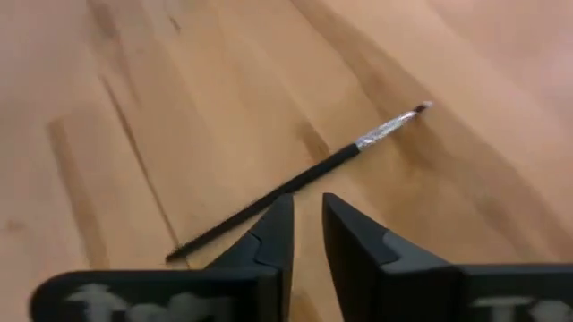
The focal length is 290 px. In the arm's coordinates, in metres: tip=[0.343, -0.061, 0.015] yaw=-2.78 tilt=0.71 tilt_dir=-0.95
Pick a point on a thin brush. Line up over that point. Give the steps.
Thin brush: at (295, 183)
Spot straight below the gripper: (320, 216)
Gap right in the image ≈ -0.011 m
Gap up in the image ≈ 0.015 m
Image right, in the arm's axes = (cos(yaw), sin(yaw)) = (cos(-2.78), sin(-2.78)) = (-0.935, -0.354)
Image up, in the arm's axes = (-sin(yaw), cos(yaw)) = (0.354, -0.935)
Move = gap right · image right + gap up · image up = -0.011 · (-0.935, -0.354) + 0.015 · (0.354, -0.935) = (0.016, -0.010) m
Target = tip + move = (0.343, -0.061) + (0.016, -0.010) = (0.359, -0.071) m
Length of the move = √(0.016² + (-0.010)²) = 0.019 m
Lined up before the move (within 0.02 m)? 0.019 < 0.02, so yes
